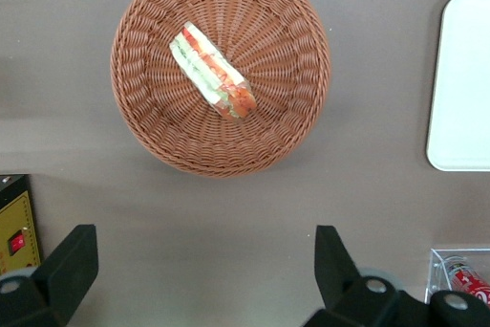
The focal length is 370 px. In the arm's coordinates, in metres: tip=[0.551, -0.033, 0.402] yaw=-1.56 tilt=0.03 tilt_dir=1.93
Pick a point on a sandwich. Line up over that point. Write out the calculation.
Sandwich: at (211, 70)
Going straight down, the gripper lands at: (231, 112)
Gap right in the image ≈ -0.023 m
Gap up in the image ≈ 0.052 m
Image right, in the arm's axes = (cos(yaw), sin(yaw)) = (cos(-1.56), sin(-1.56)) = (0.011, -1.000)
Image up, in the arm's axes = (-sin(yaw), cos(yaw)) = (1.000, 0.011)
Move = gap right * image right + gap up * image up = -0.023 * (0.011, -1.000) + 0.052 * (1.000, 0.011) = (0.052, 0.024) m
Goal = tip + move = (0.551, -0.033) + (0.052, 0.024) = (0.603, -0.009) m
Distance to move = sqrt(0.052^2 + 0.024^2) = 0.057 m
Lined up already (within 0.02 m)? 0.057 >= 0.02, so no
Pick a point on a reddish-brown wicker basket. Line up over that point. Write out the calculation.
Reddish-brown wicker basket: at (142, 102)
Going straight down, the gripper lands at: (231, 112)
Gap right in the image ≈ -0.130 m
Gap up in the image ≈ 0.002 m
Image right, in the arm's axes = (cos(yaw), sin(yaw)) = (cos(-1.56), sin(-1.56)) = (0.011, -1.000)
Image up, in the arm's axes = (-sin(yaw), cos(yaw)) = (1.000, 0.011)
Move = gap right * image right + gap up * image up = -0.130 * (0.011, -1.000) + 0.002 * (1.000, 0.011) = (0.001, 0.130) m
Goal = tip + move = (0.551, -0.033) + (0.001, 0.130) = (0.552, 0.097) m
Distance to move = sqrt(0.001^2 + 0.130^2) = 0.130 m
Lined up already (within 0.02 m)? 0.130 >= 0.02, so no
